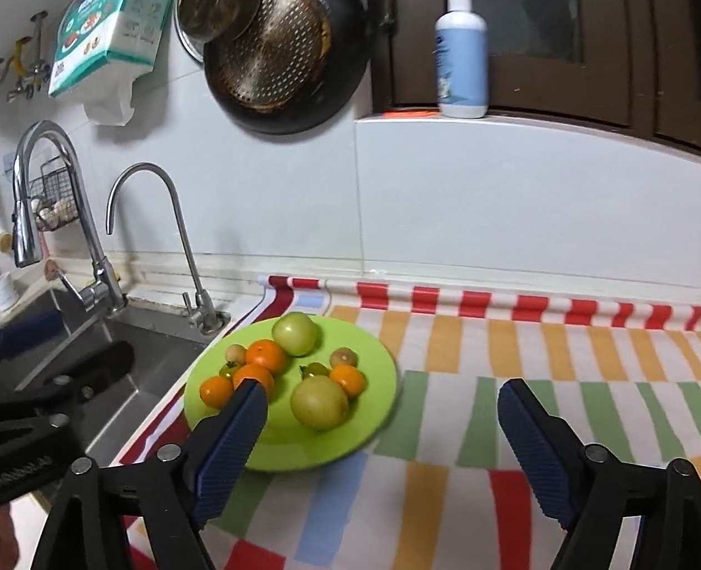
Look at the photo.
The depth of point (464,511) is 21.0 centimetres.
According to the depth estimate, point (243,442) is 9.2 centimetres from the camera.
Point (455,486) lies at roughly 23.2 centimetres from the camera.
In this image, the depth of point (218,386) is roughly 30.5 centimetres.
